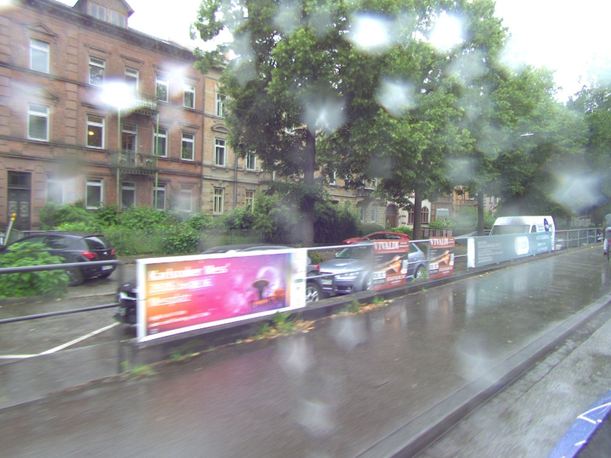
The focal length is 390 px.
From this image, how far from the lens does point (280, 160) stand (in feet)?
58.2

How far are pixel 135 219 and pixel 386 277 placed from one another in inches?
749

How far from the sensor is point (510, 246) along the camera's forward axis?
11.3 metres

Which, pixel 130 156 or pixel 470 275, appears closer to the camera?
pixel 470 275

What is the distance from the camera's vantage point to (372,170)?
1506cm

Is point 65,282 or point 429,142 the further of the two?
point 429,142

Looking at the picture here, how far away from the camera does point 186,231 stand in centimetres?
2001

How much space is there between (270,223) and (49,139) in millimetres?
13374

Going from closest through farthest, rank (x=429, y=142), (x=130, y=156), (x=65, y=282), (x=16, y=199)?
1. (x=65, y=282)
2. (x=429, y=142)
3. (x=16, y=199)
4. (x=130, y=156)

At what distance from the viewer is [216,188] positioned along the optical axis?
29.4 meters

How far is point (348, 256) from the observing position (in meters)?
10.7

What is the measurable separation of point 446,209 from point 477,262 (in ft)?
159

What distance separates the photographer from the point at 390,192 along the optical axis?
29.1 m

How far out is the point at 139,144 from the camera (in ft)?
81.1

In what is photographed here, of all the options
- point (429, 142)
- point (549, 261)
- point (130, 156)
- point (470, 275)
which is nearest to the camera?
point (470, 275)

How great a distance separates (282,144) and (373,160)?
575 centimetres

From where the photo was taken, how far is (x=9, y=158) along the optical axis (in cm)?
1951

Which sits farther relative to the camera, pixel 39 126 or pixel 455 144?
pixel 39 126

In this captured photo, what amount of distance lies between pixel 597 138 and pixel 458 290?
118ft

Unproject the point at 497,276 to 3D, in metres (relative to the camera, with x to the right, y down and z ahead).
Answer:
(4.39, 1.05, 9.22)

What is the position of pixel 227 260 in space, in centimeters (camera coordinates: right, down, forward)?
(-92, 35, 449)

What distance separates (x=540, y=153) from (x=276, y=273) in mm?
33823

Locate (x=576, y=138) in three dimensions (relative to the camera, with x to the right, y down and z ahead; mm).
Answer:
(20417, -6628, 30665)
